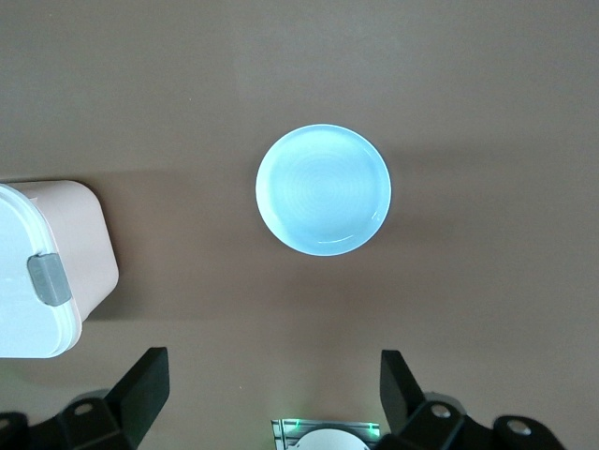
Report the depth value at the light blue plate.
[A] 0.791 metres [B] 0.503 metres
[B]
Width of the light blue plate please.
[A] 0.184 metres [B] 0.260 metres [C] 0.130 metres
[A]
